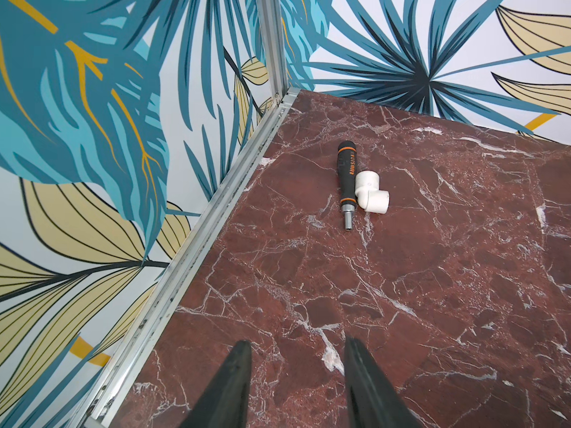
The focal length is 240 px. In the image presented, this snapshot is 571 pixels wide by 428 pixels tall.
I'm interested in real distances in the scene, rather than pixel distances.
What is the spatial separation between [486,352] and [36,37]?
0.54m

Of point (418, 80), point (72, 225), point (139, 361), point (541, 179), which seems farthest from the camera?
point (418, 80)

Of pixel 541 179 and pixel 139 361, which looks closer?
pixel 139 361

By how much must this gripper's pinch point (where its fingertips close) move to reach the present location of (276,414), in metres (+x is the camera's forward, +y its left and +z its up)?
(0.186, 0.015, -0.168)

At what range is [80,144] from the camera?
0.26 meters

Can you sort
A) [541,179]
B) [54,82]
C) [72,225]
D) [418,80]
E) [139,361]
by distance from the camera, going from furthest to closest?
1. [418,80]
2. [541,179]
3. [139,361]
4. [72,225]
5. [54,82]

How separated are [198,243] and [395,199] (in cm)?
33.4

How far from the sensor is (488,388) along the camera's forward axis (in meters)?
0.27

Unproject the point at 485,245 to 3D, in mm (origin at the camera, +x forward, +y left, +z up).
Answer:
(341, -295, -44)

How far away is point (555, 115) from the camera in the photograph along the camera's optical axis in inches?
15.69

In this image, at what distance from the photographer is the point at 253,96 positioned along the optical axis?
0.53m

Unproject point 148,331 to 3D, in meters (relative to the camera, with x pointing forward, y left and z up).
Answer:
(0.348, 0.192, -0.154)

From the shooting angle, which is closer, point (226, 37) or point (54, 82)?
point (54, 82)

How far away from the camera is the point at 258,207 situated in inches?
16.31

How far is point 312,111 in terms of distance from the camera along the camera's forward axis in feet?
1.68

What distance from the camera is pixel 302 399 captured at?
284 mm

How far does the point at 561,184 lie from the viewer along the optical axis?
1.213 ft

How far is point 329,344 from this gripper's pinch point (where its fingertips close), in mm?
243

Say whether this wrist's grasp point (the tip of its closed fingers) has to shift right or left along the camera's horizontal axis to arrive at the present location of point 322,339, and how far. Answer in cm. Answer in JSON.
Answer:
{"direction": "right", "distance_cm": 4.4}

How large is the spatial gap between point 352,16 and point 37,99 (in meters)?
0.46

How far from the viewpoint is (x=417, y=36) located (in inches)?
15.70

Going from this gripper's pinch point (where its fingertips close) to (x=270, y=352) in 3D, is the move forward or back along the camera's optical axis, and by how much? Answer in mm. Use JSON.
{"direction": "forward", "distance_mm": 216}

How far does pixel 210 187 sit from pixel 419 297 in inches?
15.76

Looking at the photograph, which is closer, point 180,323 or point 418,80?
point 180,323

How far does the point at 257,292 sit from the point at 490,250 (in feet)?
1.13

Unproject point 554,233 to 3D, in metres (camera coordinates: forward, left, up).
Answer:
(0.337, -0.399, -0.027)

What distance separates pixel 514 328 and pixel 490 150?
0.28m
